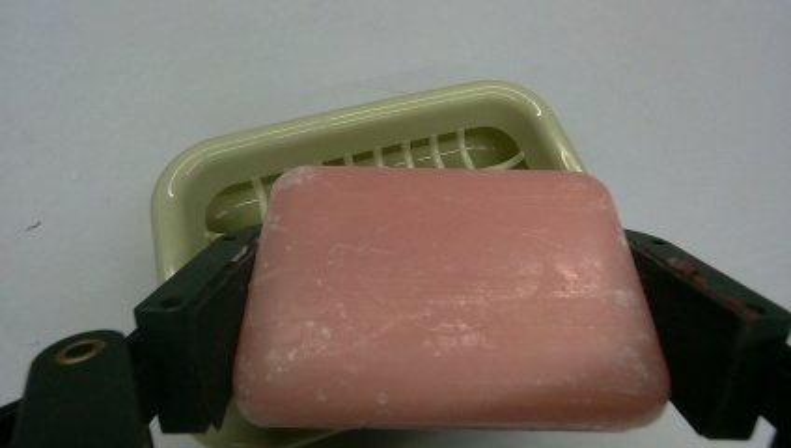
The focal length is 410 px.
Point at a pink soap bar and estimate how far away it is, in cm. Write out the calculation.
Position in the image: (448, 312)
Opposite edges: (249, 296), (645, 301)
Apparent size = sqrt((645 - 249)^2 + (301 - 296)^2) = 396 px
Real size ≈ 7.1 cm
Depth = focal length * real size / apparent size = 410 * 7.1 / 396 = 7.4 cm
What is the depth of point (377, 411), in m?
0.06
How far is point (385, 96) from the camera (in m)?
0.17
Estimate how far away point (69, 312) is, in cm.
12.5
